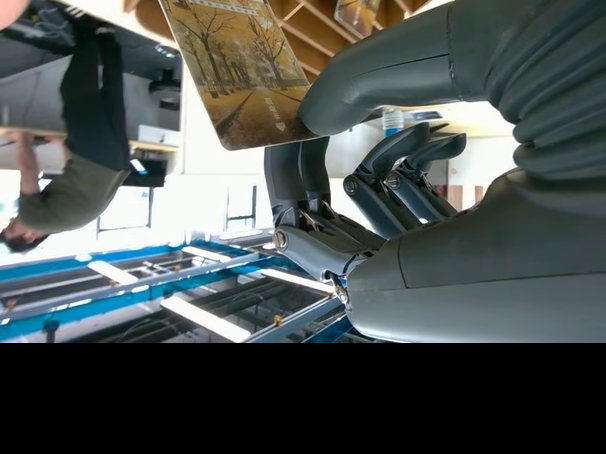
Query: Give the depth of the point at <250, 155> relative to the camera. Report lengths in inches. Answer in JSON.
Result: {"answer_in": 18.6}
